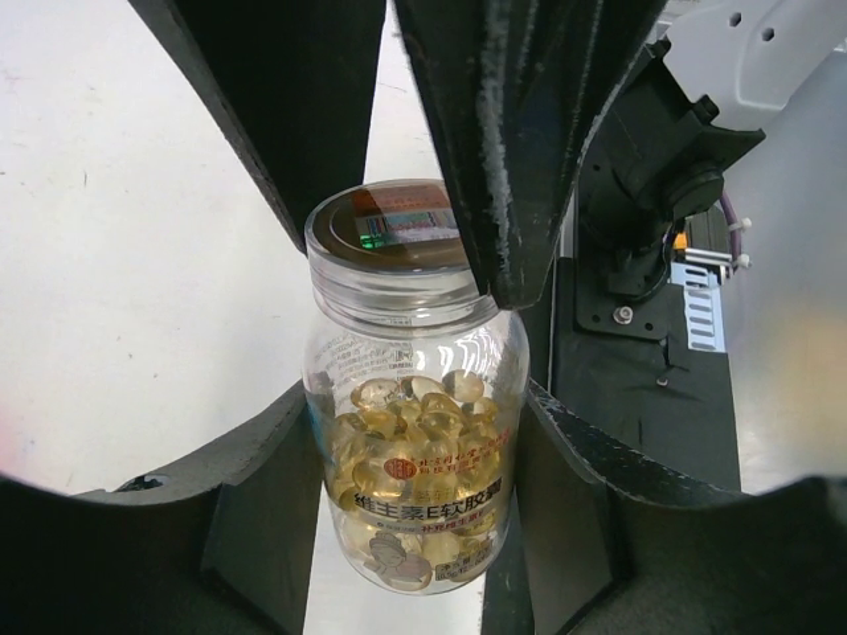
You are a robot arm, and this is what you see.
(1) What is the longest dimension of the bottle seen at (416, 364)?
1) 6.4 cm
2) 4.1 cm
3) 9.8 cm
Solution: 3
(2) Can I get the width of the bottle seen at (416, 364)?
1) 18.0 cm
2) 9.4 cm
3) 4.9 cm
4) 34.3 cm
Solution: 3
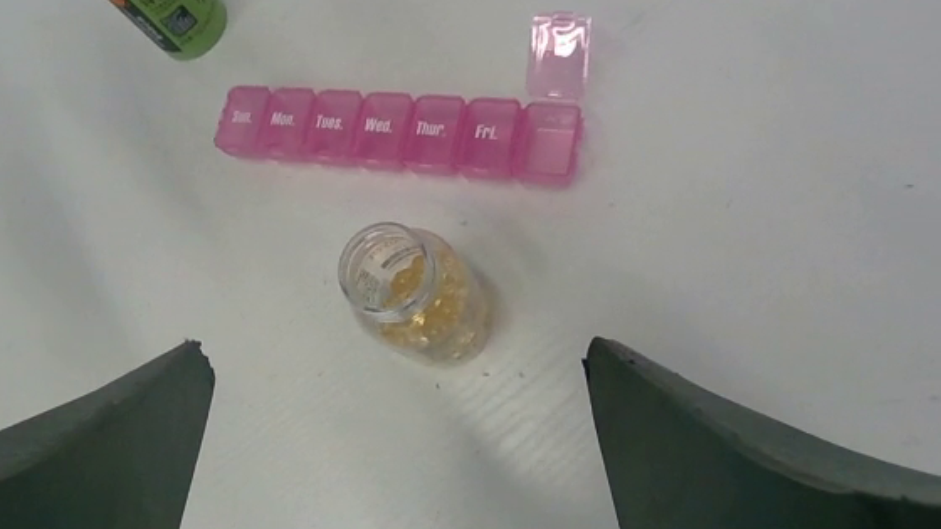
(3) What is the longest dimension of the small cap seen at (558, 66)?
1) 3.8 cm
2) 7.6 cm
3) 1.9 cm
Solution: 1
(4) Can I get the width of the small cap seen at (558, 66)?
1) 2.6 cm
2) 4.9 cm
Solution: 1
